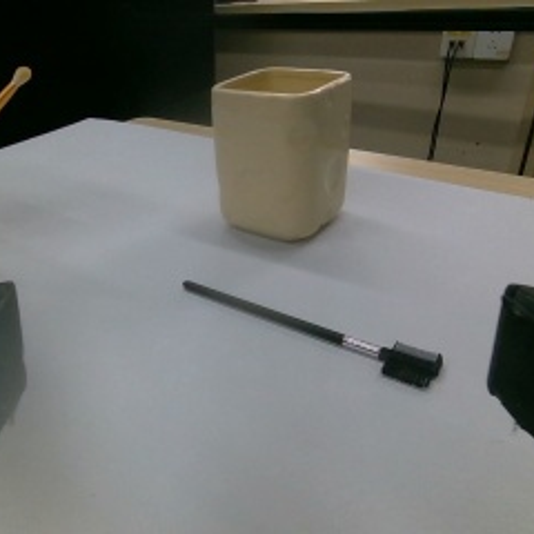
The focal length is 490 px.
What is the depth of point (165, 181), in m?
0.492
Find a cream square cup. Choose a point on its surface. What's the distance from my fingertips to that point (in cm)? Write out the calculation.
Where the fingertips would meet: pixel (248, 294), depth ≈ 11.2 cm
Cream square cup: pixel (281, 150), depth ≈ 32.2 cm
Ahead = object depth − fingertip depth = 32.2 − 11.2 = 21.0 cm
Right of the fingertips ≈ 3.8 cm
Down from the fingertips ≈ -8.3 cm
Straight-line distance = √(ahead² + right² + down²) = √(21.0² + 3.8² + (-8.3)²) = 22.9 cm
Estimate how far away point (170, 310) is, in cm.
30.6
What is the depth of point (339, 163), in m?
0.356
